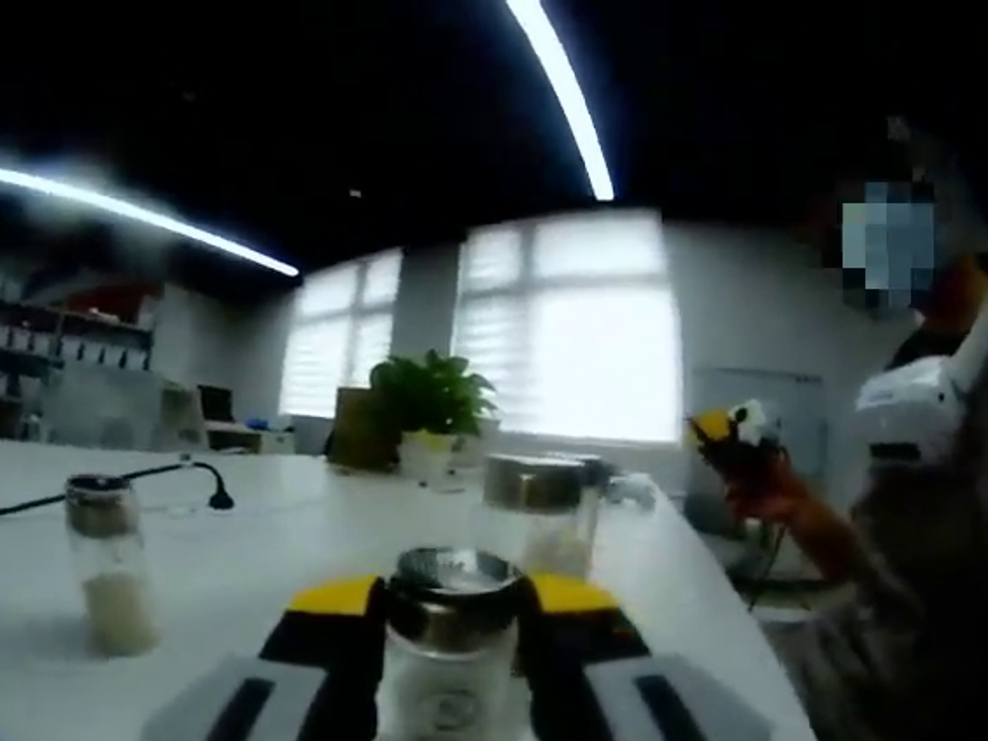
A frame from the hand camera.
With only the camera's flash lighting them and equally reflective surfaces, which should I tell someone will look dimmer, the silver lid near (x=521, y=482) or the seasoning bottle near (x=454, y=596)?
The silver lid.

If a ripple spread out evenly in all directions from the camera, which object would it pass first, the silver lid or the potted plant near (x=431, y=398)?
The silver lid.

